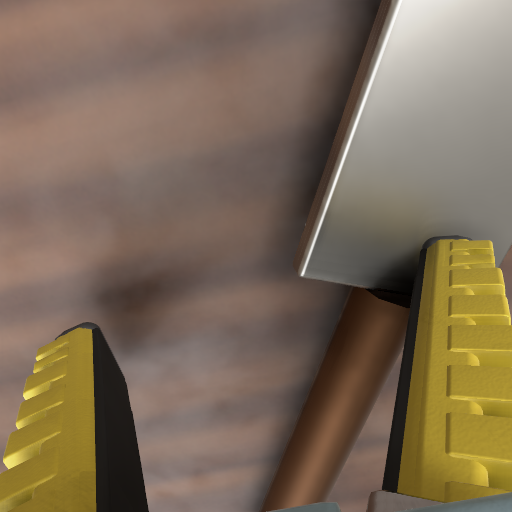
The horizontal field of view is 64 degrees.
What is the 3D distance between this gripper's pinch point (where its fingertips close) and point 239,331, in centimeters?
2.3

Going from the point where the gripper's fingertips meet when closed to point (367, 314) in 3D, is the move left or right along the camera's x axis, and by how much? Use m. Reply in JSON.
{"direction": "right", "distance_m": 0.034}

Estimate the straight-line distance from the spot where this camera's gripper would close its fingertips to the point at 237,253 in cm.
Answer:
2.4

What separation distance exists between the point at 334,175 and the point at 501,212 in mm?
58

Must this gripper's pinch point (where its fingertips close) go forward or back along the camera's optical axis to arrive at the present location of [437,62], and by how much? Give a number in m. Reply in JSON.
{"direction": "back", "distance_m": 0.035}

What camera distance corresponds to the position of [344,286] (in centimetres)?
15.0

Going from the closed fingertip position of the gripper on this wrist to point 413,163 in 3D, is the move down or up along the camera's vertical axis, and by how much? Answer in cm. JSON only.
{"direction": "up", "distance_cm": 4.7}

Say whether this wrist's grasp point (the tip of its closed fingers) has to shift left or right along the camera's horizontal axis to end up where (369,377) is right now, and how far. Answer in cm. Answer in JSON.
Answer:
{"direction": "right", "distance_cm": 3.6}

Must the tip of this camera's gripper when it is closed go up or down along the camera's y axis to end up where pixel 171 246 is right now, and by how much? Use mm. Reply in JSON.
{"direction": "up", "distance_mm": 24}

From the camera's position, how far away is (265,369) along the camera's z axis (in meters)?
0.165

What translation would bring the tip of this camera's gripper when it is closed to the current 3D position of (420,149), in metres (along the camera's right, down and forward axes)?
(0.044, -0.051, -0.026)

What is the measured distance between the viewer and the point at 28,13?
0.384 feet

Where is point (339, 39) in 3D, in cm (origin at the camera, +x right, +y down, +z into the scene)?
(2.4, -6.3, 11.9)

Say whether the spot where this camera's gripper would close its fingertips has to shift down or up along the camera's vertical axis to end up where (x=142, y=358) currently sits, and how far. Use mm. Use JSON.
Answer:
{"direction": "down", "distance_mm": 20}

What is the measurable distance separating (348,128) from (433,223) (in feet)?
0.136

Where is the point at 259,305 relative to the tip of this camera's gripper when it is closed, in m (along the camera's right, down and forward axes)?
(-0.001, -0.002, 0.015)

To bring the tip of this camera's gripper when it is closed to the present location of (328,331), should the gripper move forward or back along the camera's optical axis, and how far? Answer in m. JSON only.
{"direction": "forward", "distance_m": 0.019}

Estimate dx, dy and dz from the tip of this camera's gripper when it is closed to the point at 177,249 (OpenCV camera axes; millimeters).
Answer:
(-30, -23, 6)

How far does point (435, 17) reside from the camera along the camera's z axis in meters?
0.099

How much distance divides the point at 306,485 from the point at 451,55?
0.154 meters
